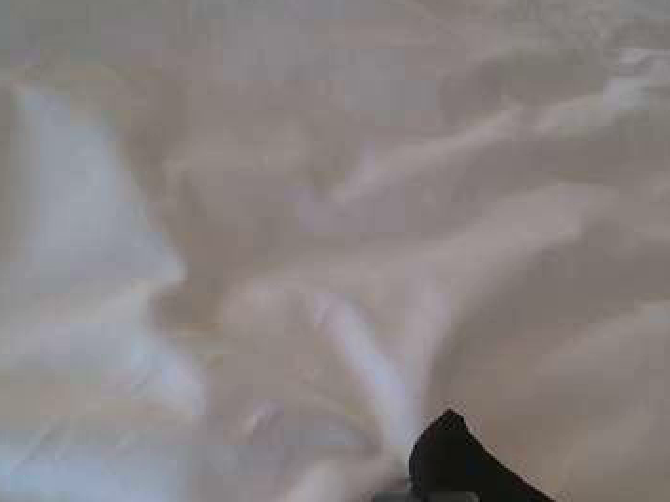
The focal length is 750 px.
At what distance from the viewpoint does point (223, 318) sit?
23.4 cm

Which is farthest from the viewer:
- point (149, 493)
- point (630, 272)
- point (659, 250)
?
point (659, 250)

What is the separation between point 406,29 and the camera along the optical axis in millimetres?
461

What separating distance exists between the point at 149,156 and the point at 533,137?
10.59 inches

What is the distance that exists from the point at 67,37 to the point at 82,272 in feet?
0.333

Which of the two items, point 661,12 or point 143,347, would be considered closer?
point 143,347

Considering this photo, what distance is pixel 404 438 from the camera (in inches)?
8.84

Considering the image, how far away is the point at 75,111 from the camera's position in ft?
0.864

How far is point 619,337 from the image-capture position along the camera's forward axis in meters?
0.355

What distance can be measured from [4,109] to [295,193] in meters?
0.111

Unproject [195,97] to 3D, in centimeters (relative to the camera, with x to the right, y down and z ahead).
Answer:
(-5.5, -6.0, 31.2)

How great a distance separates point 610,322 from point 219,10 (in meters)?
0.234

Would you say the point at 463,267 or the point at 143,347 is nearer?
the point at 143,347

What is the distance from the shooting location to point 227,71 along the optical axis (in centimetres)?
33.6

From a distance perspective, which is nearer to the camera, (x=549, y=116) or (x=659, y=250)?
(x=659, y=250)

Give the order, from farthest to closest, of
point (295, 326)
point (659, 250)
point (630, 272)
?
point (659, 250) > point (630, 272) > point (295, 326)

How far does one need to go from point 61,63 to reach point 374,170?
5.55 inches

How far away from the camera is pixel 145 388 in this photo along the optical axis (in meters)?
0.200

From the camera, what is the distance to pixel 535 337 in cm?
31.5

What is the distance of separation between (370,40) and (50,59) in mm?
199

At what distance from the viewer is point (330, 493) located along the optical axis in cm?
19.4

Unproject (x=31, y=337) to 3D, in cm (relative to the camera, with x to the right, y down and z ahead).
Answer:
(-8.1, 2.3, 20.3)

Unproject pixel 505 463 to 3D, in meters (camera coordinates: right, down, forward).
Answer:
(0.061, 0.076, 0.260)
